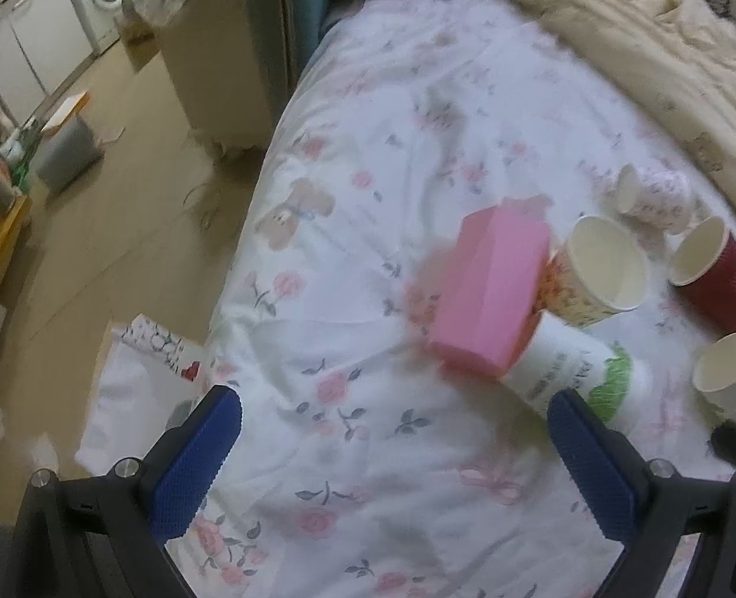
Pixel (672, 345) is at a depth of 23.4 cm.
The offset in depth of pixel (255, 15) relative to pixel (611, 241) is 11.9 cm.
Comparing pixel (498, 507) with pixel (92, 303), the nearer to the camera is pixel (498, 507).
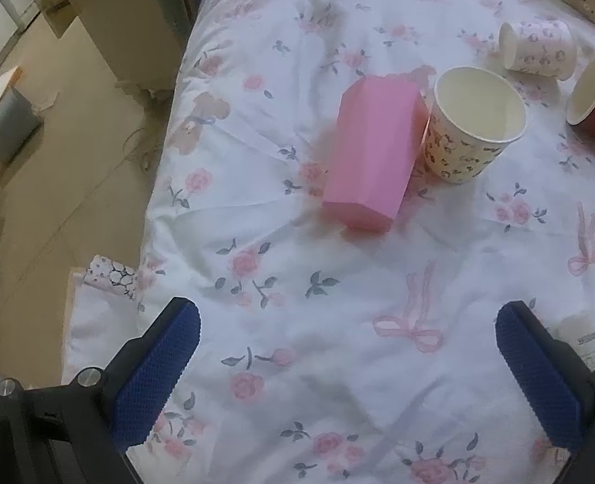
Pixel (146, 101) is at a depth of 95.8 cm.
Comparing pixel (229, 180) with pixel (487, 132), the nearer to the camera is pixel (487, 132).
